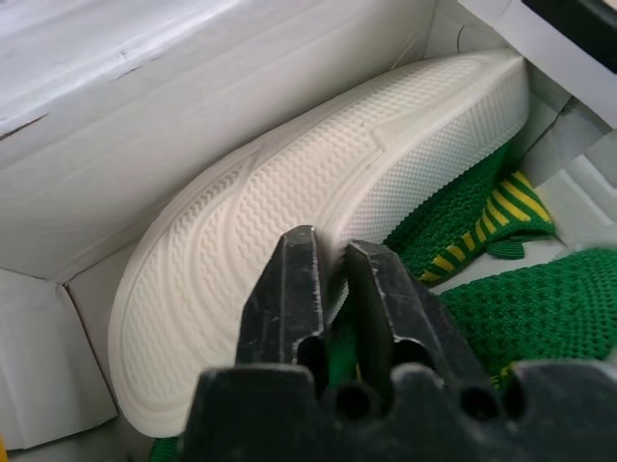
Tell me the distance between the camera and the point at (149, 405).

12.6 cm

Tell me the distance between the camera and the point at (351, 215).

10.9 cm

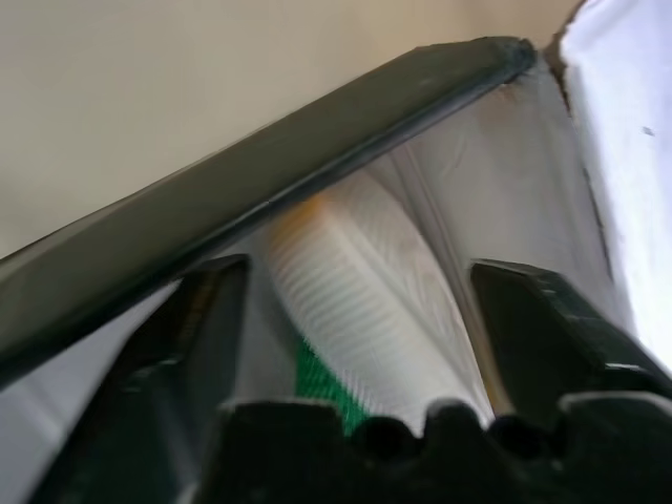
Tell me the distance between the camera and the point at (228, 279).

8.4 cm

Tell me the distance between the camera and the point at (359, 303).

9.4 cm

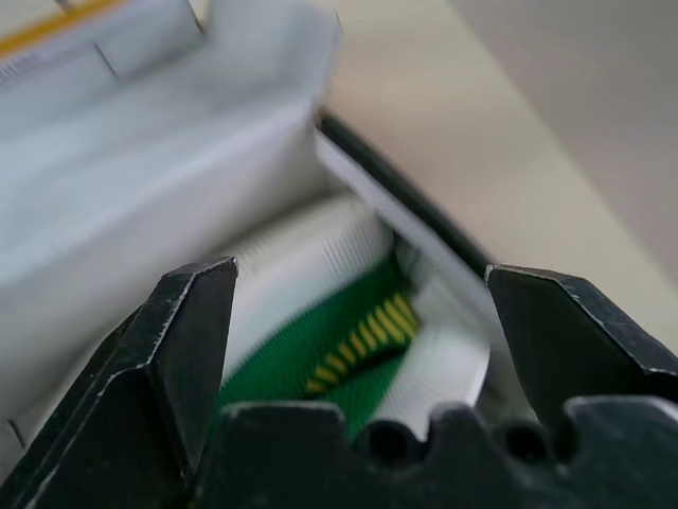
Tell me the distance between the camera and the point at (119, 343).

6.2 cm

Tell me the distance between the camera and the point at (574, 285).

7.4 cm

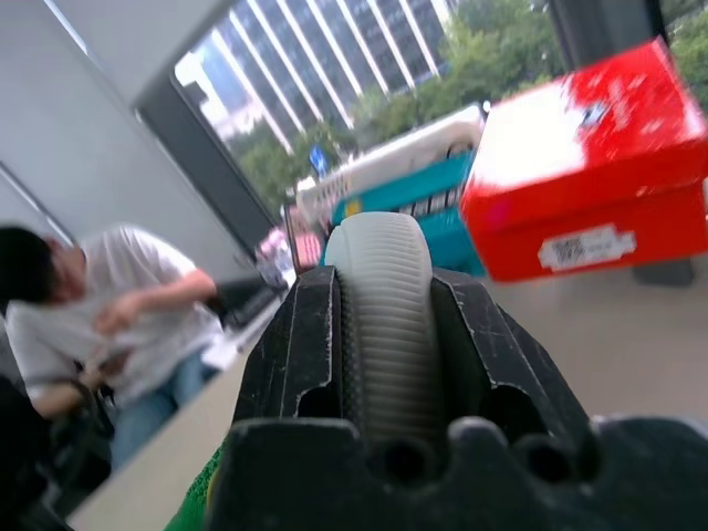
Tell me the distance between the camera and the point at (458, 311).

7.5 cm

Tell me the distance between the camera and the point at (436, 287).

8.6 cm

